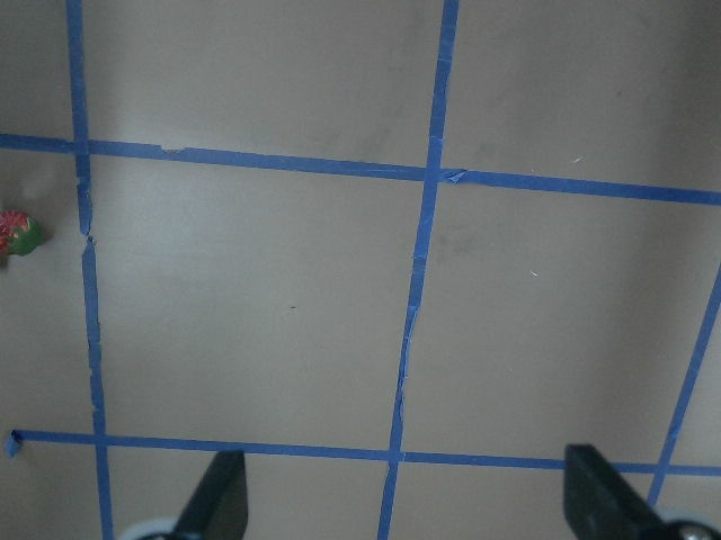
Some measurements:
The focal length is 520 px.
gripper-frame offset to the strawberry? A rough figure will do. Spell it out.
two hundred forty-three millimetres left, then sixty-two millimetres up, then one hundred ninety-five millimetres forward
